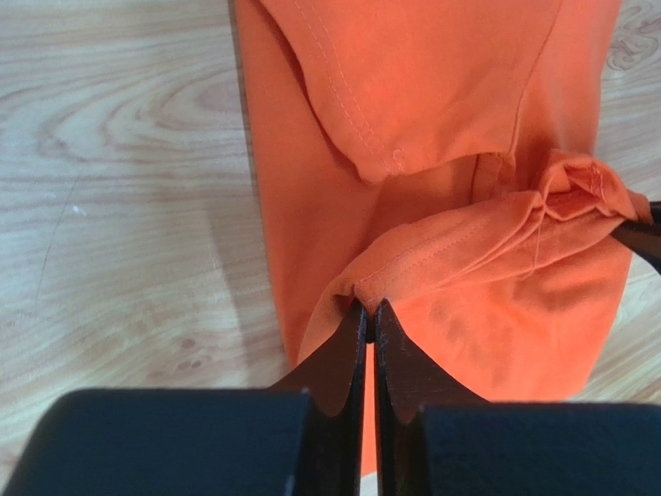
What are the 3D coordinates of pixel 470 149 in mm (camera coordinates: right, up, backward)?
(66, 46, -205)

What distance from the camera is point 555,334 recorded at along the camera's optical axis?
0.824 ft

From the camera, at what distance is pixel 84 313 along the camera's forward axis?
0.184 metres

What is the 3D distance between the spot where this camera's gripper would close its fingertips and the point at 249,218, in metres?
0.076

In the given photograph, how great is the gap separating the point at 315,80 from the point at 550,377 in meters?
0.220

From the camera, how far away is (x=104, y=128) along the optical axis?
6.61 inches

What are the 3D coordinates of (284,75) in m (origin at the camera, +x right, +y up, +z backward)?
(-0.018, 0.069, -0.181)

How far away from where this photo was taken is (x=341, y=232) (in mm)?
208

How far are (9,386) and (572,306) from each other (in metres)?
0.272

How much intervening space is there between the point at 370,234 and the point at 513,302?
0.092 metres

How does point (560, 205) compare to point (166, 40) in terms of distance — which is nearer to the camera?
point (166, 40)

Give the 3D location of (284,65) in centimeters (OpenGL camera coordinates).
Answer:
(-1.8, 7.2, -18.0)

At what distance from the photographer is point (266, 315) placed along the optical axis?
0.213 m

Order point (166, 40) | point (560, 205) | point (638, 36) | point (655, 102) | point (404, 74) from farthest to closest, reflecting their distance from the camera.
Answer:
1. point (655, 102)
2. point (638, 36)
3. point (560, 205)
4. point (404, 74)
5. point (166, 40)

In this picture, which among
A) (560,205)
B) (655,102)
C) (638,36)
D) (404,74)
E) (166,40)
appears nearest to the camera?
(166,40)

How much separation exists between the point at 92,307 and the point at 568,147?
0.241 m

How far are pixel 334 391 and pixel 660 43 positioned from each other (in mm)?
316

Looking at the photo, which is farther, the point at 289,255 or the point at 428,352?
the point at 428,352

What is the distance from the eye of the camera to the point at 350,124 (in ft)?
0.618

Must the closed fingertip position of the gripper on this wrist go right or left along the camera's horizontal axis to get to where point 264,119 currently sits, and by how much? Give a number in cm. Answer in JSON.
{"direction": "left", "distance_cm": 4.0}

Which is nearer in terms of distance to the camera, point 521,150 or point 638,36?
point 521,150

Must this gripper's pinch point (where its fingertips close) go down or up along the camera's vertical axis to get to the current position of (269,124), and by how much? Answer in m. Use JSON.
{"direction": "up", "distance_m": 0.070}

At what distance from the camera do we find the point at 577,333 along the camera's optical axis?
256 millimetres

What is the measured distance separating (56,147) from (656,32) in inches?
12.80

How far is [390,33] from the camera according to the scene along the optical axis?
0.183m

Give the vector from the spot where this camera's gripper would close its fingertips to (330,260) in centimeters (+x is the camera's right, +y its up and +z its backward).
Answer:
(-1.3, 1.5, -6.0)

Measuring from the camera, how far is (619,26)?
244 millimetres
